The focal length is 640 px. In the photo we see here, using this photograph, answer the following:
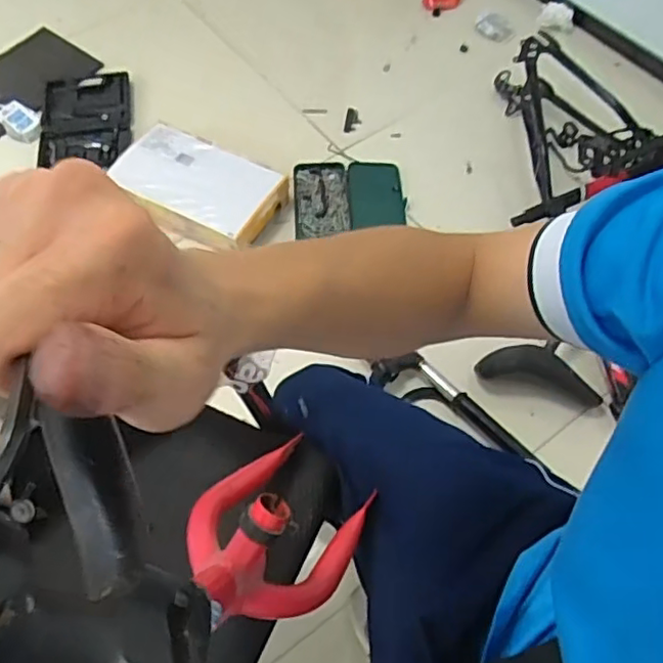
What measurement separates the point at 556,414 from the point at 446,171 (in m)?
0.644

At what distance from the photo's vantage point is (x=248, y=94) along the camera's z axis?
1.653 meters

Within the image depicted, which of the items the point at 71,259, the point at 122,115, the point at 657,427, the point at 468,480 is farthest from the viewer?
the point at 122,115

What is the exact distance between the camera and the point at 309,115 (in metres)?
1.578

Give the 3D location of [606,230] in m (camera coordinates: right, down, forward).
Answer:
(0.141, -0.052, 0.329)

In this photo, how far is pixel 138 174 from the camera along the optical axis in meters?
1.367

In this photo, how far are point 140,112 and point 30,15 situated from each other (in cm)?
48.1

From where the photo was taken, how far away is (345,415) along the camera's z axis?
702 mm

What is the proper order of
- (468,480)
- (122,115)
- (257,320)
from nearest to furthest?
(257,320) < (468,480) < (122,115)

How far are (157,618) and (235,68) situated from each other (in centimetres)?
171.2

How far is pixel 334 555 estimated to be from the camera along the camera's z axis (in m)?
0.548

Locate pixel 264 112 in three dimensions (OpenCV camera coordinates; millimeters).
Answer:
(-169, -552, 1612)

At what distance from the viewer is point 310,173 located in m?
1.474

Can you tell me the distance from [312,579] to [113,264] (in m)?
0.417

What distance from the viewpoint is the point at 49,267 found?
159 millimetres

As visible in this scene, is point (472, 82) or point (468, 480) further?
point (472, 82)

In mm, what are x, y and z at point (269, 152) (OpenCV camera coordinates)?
(-154, -445, 1598)

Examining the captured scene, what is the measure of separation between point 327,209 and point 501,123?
19.27 inches

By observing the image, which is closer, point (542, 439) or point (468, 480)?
point (468, 480)

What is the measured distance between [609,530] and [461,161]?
127.7 centimetres

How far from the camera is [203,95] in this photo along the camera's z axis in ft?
5.400

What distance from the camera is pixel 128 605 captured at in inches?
6.17
